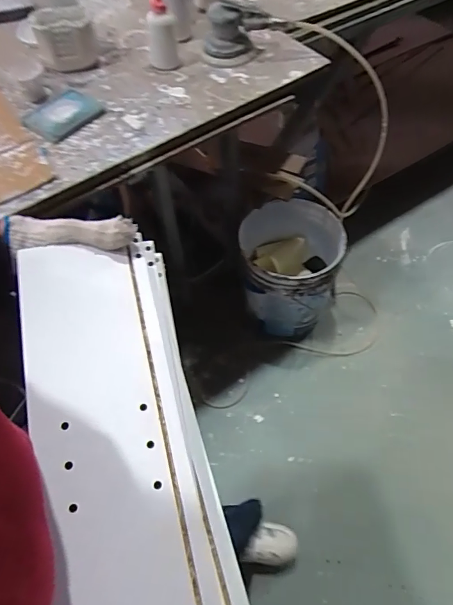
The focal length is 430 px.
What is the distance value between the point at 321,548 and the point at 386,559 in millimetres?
171

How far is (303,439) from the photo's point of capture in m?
1.254

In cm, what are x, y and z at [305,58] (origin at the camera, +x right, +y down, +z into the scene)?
(15.5, -47.9, 86.2)

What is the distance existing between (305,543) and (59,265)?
1.009m

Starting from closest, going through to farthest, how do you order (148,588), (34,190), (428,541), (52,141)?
(148,588) < (34,190) < (52,141) < (428,541)

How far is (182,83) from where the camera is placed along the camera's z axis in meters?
0.839

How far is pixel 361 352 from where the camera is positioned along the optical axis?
138.2 centimetres

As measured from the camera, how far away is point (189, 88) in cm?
82.4

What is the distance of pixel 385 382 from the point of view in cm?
133.4

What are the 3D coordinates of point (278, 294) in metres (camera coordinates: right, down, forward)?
(0.141, -0.022, 1.172)

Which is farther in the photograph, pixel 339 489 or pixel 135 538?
pixel 339 489

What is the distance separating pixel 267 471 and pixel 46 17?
116.5cm

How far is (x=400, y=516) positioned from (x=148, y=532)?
1.066 metres

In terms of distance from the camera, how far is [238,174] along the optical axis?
3.833ft

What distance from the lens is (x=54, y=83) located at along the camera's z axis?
2.783 ft

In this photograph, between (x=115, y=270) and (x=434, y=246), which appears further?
(x=434, y=246)

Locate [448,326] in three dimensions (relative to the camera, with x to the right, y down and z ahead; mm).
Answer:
(740, 79, 1430)

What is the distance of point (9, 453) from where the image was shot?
25.2cm

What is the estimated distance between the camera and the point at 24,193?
0.687m

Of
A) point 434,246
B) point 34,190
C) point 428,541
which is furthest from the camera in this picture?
point 434,246

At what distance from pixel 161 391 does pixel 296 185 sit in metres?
0.881

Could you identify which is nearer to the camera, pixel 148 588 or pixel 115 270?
pixel 148 588

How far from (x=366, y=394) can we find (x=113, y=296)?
1080 mm
